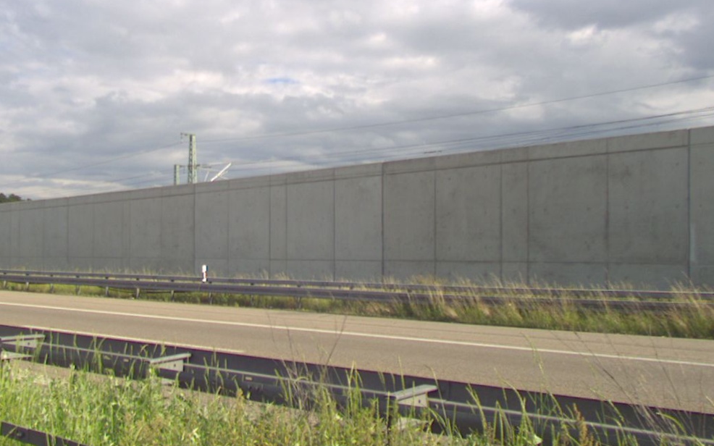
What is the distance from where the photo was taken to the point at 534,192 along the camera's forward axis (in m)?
25.0

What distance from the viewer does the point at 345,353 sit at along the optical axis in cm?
1148

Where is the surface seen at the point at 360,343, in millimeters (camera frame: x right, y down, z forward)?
(44, 2137, 13355)

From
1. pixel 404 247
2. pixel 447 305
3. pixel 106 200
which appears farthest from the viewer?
pixel 106 200

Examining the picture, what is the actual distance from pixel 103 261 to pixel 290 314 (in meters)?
18.9

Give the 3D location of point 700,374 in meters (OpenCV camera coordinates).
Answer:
(4.34, 1.91, 10.17)

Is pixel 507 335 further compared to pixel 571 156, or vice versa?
pixel 571 156

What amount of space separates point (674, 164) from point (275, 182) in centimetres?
1469

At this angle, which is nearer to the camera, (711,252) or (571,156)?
(711,252)

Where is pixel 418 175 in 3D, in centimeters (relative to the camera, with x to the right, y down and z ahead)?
(212, -167, 2716)

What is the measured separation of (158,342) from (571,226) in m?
15.8

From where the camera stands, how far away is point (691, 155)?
74.9ft

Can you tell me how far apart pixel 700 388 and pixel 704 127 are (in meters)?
15.3

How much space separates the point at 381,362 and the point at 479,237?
15.8 meters

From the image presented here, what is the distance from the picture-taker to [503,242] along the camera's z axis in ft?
83.6

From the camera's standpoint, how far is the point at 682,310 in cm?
1717

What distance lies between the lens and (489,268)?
2572 centimetres

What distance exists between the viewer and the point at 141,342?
1236 centimetres

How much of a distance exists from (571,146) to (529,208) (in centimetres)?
225

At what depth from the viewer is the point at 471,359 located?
11.3 meters

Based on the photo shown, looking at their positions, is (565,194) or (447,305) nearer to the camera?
(447,305)

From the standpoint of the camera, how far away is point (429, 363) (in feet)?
35.4

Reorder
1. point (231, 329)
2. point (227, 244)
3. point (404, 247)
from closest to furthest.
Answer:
1. point (231, 329)
2. point (404, 247)
3. point (227, 244)
